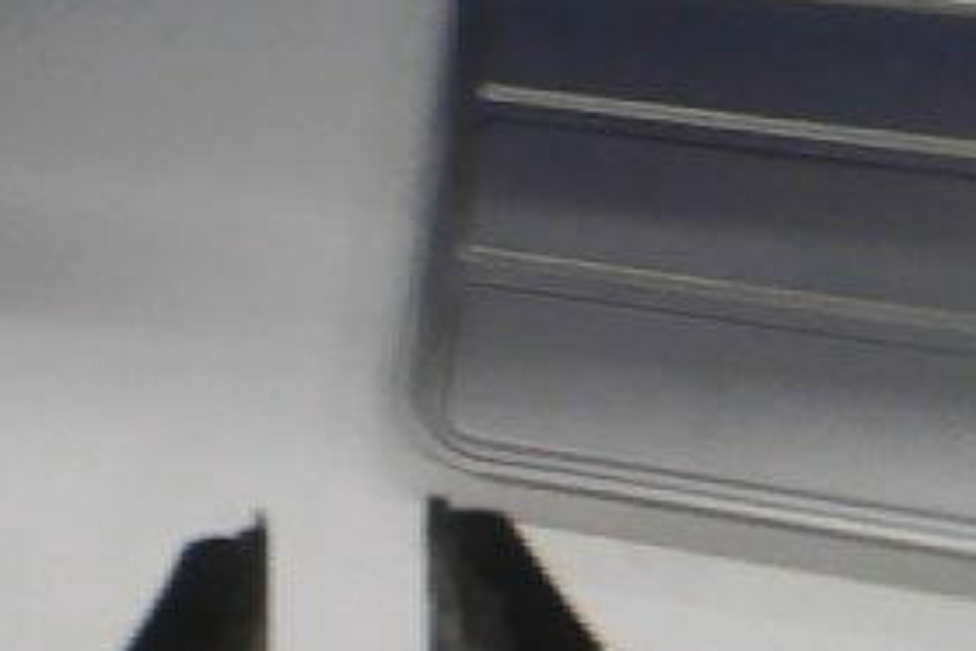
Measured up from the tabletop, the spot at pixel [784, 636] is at 0 millimeters.
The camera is 336 millimeters above the tabletop.
